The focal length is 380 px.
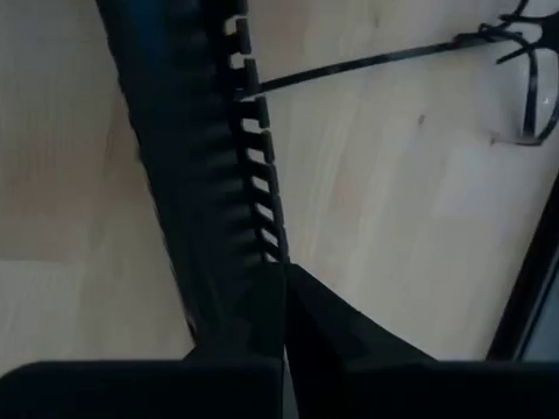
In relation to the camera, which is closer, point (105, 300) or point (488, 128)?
point (105, 300)

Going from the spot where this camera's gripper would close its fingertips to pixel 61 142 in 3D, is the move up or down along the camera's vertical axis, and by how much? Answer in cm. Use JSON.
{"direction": "up", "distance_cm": 4.9}

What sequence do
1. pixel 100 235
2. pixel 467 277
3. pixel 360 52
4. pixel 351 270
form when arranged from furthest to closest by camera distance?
pixel 467 277 > pixel 351 270 > pixel 360 52 > pixel 100 235

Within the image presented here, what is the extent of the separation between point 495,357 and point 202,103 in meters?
0.349

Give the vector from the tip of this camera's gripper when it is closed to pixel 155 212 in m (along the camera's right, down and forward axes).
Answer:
(-0.064, -0.018, 0.076)

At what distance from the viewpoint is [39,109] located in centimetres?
15.1

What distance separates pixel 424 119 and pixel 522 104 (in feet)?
0.302

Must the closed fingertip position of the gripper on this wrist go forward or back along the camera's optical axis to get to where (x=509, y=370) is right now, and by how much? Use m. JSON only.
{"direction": "back", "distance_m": 0.073}

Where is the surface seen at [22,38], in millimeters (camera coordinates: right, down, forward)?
(-104, -69, 143)

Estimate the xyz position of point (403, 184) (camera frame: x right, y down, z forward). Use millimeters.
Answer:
(80, -16, 253)

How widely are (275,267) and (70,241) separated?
12.2cm

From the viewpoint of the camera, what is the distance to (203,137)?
0.465 feet

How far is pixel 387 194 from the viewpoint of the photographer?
0.819 feet

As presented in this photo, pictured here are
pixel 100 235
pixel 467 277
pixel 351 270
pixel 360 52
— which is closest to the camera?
pixel 100 235

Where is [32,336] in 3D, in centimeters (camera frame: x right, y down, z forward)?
(-12.1, 6.2, 17.3)

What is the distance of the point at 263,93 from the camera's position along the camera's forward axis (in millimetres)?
194

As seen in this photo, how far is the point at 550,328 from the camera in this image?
347mm

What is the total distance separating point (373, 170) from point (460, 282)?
0.134 m

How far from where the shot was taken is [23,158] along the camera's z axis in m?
0.153

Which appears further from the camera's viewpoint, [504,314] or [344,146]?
[504,314]

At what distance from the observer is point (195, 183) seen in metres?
0.142

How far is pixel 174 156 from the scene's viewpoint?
0.136 metres

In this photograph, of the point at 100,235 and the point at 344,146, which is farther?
the point at 344,146

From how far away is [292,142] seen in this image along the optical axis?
21.0 cm

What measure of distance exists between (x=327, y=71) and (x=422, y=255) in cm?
14.9

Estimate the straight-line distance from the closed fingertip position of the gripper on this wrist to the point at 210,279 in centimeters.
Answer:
5.4

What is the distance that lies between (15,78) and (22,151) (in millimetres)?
30
